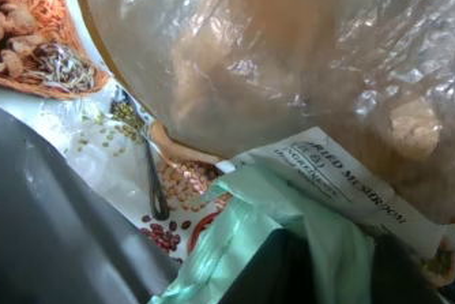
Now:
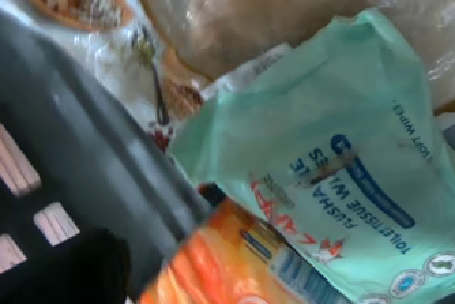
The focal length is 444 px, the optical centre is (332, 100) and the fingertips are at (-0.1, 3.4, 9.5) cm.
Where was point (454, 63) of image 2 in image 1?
out of view
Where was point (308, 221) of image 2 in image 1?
out of view
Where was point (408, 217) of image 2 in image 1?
out of view
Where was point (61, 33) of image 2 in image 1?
[22, 105]
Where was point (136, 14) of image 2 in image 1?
[108, 73]
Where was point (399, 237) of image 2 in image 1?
out of view
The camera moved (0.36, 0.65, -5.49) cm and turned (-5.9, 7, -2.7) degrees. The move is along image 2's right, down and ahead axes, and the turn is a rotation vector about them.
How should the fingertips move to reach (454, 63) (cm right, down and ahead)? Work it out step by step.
Match in image 1: out of view, so can't triangulate
Depth by eye ≈ 15.1 cm
Right of the camera = (x − centre x) × depth ÷ focal length = (454 − 332) × 15.1 ÷ 444 = 4.1 cm
Down from the camera = (y − centre y) × depth ÷ focal length = (63 − 100) × 15.1 ÷ 444 = -1.3 cm
From the fingertips = (right, down, depth) − fingertips = (4.1, -1.3, 15.1) − (-0.1, 3.4, 9.5) = (4.2, -4.7, 5.6) cm
Between the fingers? no
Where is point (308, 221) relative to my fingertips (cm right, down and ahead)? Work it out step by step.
Match in image 1: out of view, so can't triangulate
Depth by eye ≈ 12.7 cm
Right of the camera = (x − centre x) × depth ÷ focal length = (308 − 332) × 12.7 ÷ 444 = -0.7 cm
Down from the camera = (y − centre y) × depth ÷ focal length = (221 − 100) × 12.7 ÷ 444 = 3.5 cm
From the fingertips = (right, down, depth) − fingertips = (-0.7, 3.5, 12.7) − (-0.1, 3.4, 9.5) = (-0.6, 0.1, 3.2) cm
Between the fingers? no
